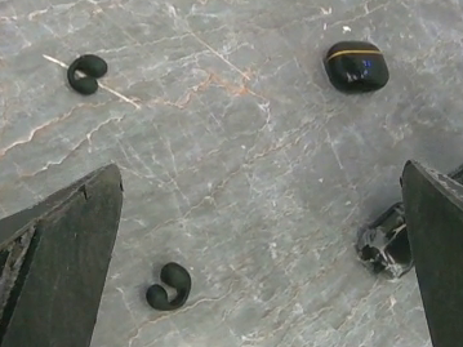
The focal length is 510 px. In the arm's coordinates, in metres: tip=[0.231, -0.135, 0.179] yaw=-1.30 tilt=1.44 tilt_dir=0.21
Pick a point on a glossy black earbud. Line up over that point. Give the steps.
Glossy black earbud: pixel (176, 276)
Going straight down, the gripper lands at: (147, 289)
Gap right in the image ≈ 0.015 m
Gap up in the image ≈ 0.007 m
Image right, in the arm's axes = (cos(yaw), sin(yaw)) = (cos(-1.30), sin(-1.30)) = (0.267, -0.964)
Image up, in the arm's axes = (-sin(yaw), cos(yaw)) = (0.964, 0.267)
Move = gap right × image right + gap up × image up = 0.015 × (0.267, -0.964) + 0.007 × (0.964, 0.267) = (0.011, -0.013) m
Target = tip + move = (0.231, -0.135) + (0.011, -0.013) = (0.242, -0.148) m
Distance to move = √(0.011² + (-0.013)²) = 0.017 m
Lined up to begin with (within 0.02 m)? 0.017 < 0.02, so yes
